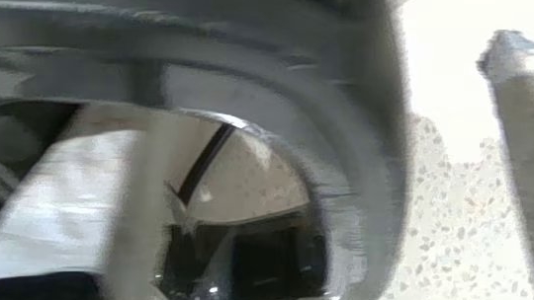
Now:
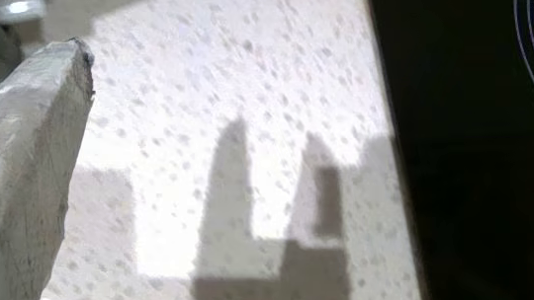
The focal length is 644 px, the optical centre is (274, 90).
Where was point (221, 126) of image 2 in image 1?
out of view
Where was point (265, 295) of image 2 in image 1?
out of view
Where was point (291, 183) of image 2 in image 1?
out of view
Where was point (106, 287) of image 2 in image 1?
out of view
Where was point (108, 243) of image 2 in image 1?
out of view
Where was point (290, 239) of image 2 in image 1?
out of view
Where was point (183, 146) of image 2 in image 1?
out of view
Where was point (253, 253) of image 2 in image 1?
out of view
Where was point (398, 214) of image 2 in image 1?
out of view
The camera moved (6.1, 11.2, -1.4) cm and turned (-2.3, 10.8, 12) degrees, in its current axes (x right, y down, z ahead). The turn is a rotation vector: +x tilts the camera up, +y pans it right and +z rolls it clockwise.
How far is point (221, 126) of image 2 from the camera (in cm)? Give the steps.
Same point in image 1: out of view, so can't triangulate
Depth ≈ 25.5 cm
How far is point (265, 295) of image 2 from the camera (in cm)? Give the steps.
Same point in image 1: out of view, so can't triangulate
Depth ≈ 22.5 cm
